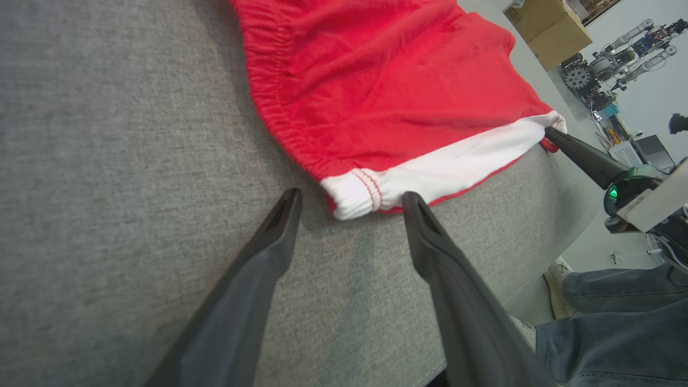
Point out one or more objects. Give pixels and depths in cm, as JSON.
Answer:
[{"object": "red shorts", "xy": [387, 80], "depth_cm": 14.7}]

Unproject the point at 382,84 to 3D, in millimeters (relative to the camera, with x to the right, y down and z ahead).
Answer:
(22, -56, 144)

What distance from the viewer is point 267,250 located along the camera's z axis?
0.075m

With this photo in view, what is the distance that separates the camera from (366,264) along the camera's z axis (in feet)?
0.359

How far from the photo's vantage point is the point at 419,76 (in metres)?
0.157

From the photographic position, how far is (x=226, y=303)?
62 millimetres

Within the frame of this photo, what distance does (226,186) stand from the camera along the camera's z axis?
8.5 cm

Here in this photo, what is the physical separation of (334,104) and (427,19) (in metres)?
0.101

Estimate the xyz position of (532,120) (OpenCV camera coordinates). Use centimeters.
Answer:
(15.7, -5.4, 21.3)

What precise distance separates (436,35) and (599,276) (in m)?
0.821

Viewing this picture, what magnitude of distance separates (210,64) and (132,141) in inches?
1.59

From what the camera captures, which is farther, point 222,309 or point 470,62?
point 470,62

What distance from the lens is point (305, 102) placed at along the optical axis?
0.114 metres

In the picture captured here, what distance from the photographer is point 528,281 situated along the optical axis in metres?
0.192

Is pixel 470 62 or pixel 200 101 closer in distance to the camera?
pixel 200 101

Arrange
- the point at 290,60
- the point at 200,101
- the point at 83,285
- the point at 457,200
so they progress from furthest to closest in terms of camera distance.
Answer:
the point at 457,200 > the point at 290,60 > the point at 200,101 > the point at 83,285

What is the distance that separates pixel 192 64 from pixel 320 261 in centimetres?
8.5

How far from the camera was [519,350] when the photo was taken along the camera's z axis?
57mm
